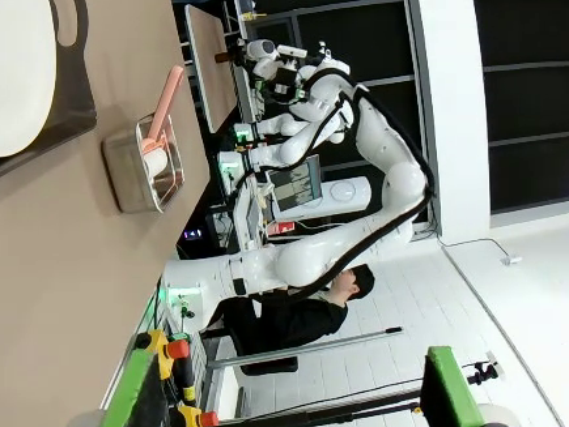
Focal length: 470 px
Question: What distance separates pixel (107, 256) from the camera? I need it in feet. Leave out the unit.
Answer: 1.8

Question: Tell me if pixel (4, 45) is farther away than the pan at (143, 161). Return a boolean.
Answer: False

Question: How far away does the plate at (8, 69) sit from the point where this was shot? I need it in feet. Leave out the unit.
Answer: 1.2

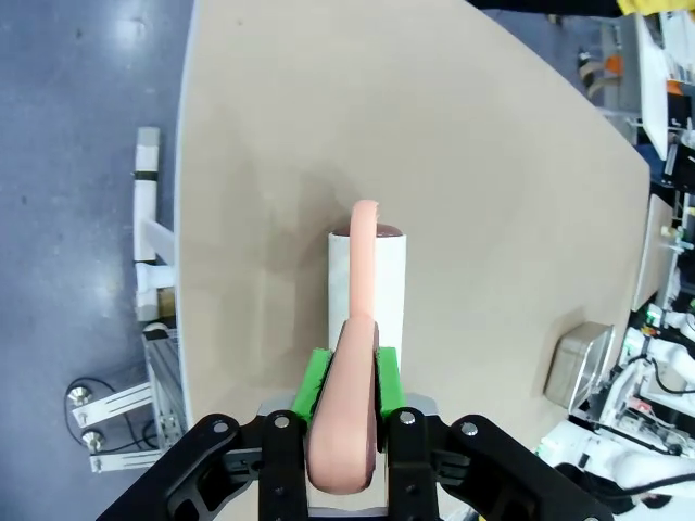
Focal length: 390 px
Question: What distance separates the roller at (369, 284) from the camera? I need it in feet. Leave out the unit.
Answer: 0.6

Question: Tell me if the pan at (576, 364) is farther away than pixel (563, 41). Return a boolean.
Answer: False

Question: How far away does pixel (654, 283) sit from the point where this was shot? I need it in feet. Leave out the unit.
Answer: 6.6

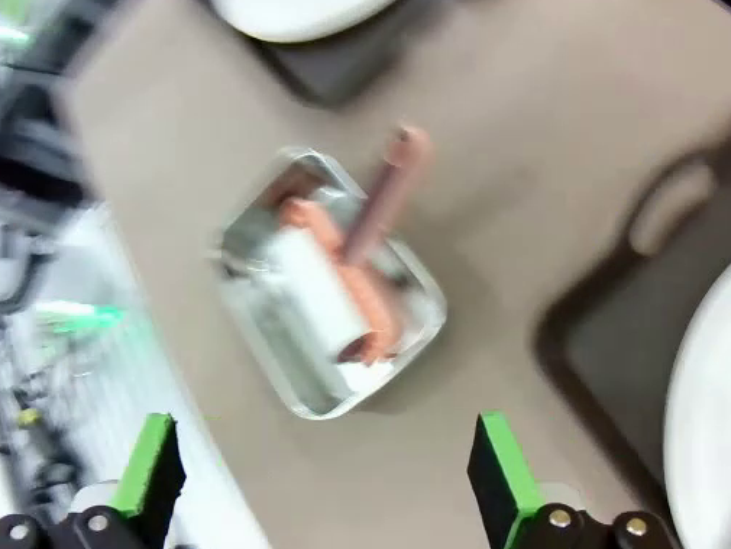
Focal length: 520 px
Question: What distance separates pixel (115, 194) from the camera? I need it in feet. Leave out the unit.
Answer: 1.9

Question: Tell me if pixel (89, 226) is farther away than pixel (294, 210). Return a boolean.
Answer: True

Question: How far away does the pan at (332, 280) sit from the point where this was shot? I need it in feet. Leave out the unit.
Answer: 1.2

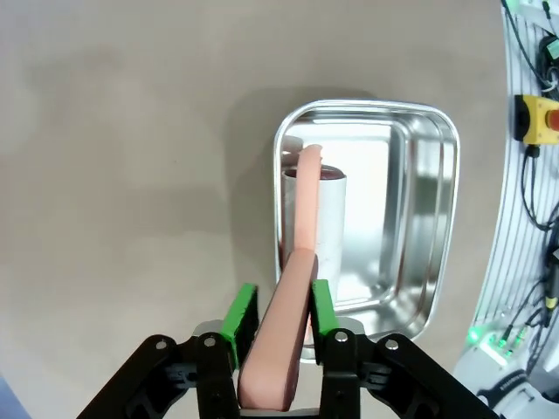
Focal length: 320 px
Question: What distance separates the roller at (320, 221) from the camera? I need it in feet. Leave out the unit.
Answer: 0.6

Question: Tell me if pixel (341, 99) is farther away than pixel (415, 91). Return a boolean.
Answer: False

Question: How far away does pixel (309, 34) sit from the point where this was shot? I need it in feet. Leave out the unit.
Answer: 0.7

